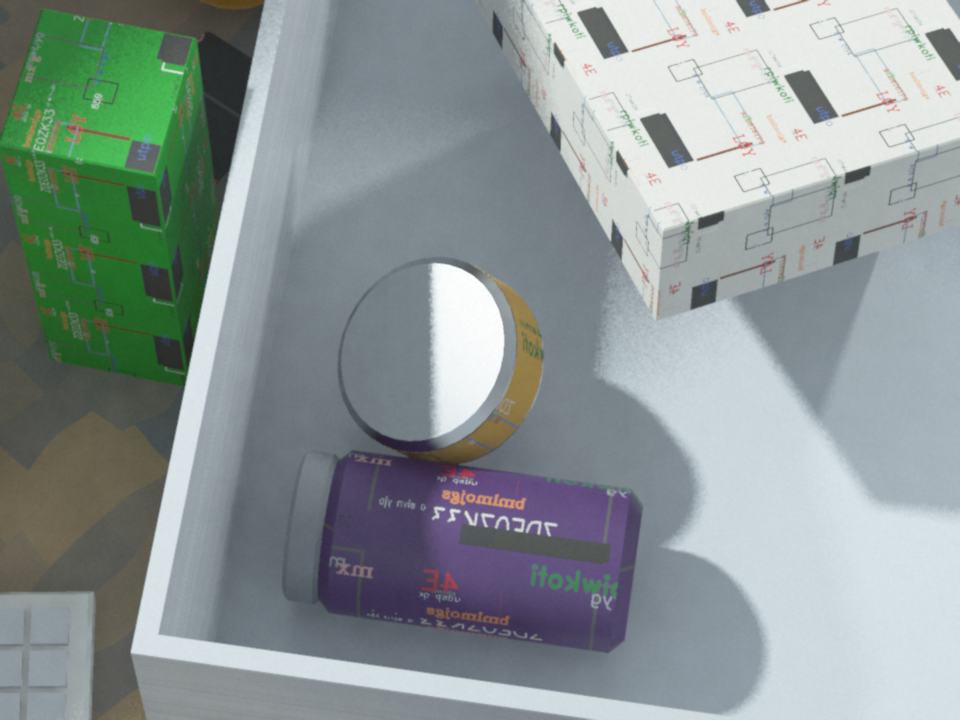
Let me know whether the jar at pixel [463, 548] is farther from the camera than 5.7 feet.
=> No
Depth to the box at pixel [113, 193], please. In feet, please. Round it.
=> 4 feet
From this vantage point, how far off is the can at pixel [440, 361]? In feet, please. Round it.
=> 5 feet
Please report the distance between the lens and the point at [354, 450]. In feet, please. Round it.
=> 5 feet
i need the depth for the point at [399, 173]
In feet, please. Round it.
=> 5 feet
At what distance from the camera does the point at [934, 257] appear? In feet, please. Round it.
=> 5 feet
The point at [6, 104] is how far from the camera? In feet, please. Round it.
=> 5 feet
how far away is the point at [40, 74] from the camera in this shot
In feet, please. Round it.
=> 4 feet
